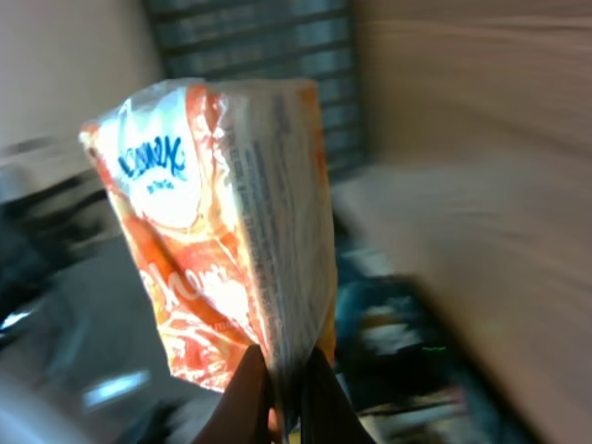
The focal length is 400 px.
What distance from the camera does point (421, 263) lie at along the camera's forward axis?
0.53 m

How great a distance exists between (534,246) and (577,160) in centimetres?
8.2

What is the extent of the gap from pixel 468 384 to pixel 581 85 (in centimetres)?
34.8

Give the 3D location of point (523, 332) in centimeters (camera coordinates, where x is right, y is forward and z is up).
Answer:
(19.9, 35.0, -9.7)

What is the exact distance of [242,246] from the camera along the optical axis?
3.19 inches

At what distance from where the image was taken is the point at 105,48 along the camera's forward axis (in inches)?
35.32

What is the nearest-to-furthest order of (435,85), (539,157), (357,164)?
(539,157)
(435,85)
(357,164)

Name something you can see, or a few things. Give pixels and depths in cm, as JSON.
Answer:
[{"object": "packet", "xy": [222, 234], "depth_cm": 8.5}]

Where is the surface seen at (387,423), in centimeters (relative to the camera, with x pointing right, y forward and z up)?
(10.8, 47.1, -23.7)

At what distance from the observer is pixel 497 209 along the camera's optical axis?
1.115 ft

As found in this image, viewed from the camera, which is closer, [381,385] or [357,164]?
[381,385]

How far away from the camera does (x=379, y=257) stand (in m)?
0.70

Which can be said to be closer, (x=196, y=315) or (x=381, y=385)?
(x=196, y=315)

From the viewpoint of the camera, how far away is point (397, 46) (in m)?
0.43

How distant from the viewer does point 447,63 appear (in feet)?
1.16

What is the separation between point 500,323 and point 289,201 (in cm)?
37.0

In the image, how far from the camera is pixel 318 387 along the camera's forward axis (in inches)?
2.81

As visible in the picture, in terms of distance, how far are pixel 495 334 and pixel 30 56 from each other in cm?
102.9
